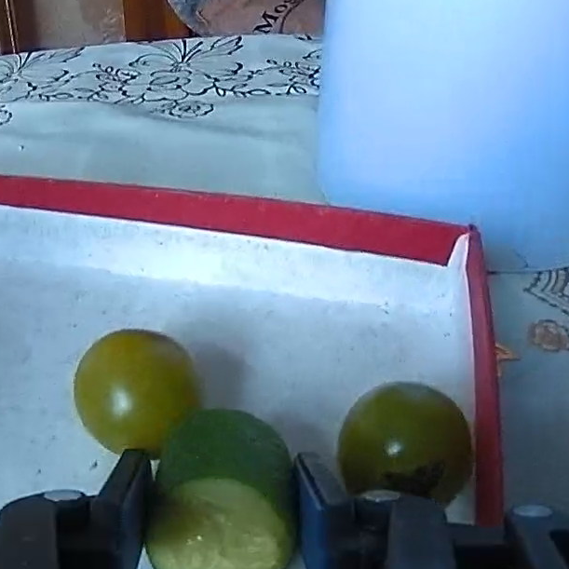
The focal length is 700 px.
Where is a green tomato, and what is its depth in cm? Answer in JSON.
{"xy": [404, 440], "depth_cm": 14.9}
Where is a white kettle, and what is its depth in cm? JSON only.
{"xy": [502, 61], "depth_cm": 22.3}
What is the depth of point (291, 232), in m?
0.226
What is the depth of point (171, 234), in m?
0.238
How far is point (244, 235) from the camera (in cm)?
23.1
